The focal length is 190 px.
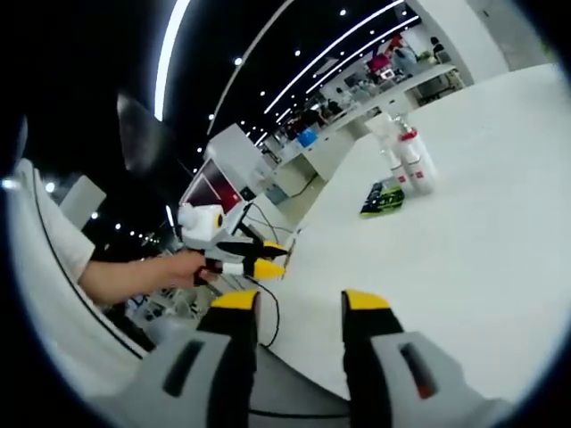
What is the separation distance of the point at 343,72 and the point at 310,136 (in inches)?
129.10

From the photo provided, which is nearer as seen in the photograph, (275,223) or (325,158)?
(275,223)

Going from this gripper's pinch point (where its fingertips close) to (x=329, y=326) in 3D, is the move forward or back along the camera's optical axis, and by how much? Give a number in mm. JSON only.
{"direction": "forward", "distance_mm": 132}

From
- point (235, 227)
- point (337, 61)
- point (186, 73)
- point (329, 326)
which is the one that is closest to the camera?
point (329, 326)

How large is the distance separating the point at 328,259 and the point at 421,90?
3169mm

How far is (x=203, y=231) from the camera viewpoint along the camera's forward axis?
26.1 cm

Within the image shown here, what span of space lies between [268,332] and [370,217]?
1.158 feet

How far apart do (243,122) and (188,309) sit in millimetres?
5031

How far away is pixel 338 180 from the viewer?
0.772 m

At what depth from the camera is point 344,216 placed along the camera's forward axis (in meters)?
0.511

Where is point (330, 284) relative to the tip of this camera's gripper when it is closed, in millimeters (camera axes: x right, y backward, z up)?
(51, -215, -95)

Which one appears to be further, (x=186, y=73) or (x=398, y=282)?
(x=186, y=73)

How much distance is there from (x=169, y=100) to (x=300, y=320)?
3439 mm

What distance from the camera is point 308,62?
13.143 ft

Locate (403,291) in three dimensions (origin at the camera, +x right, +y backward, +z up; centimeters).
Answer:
(15.2, -22.0, -11.9)

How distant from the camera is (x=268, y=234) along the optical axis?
212.8 centimetres

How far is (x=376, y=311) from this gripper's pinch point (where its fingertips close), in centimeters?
5.6

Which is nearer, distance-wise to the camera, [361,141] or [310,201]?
[361,141]

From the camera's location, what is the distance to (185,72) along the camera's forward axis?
184.4 cm

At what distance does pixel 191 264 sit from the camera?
0.859ft

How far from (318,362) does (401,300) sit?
0.155m

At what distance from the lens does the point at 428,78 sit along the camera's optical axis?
1.346m

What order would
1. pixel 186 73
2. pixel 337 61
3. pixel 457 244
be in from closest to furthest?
pixel 457 244, pixel 186 73, pixel 337 61

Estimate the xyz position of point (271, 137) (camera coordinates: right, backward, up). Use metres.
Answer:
(-0.763, -4.975, 2.002)

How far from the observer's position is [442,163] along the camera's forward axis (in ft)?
1.147

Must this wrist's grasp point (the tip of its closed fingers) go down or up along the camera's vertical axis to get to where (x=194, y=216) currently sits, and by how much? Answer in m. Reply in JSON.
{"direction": "up", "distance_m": 0.044}

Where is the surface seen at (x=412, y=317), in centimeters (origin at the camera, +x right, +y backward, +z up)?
(14.7, -17.7, -14.1)
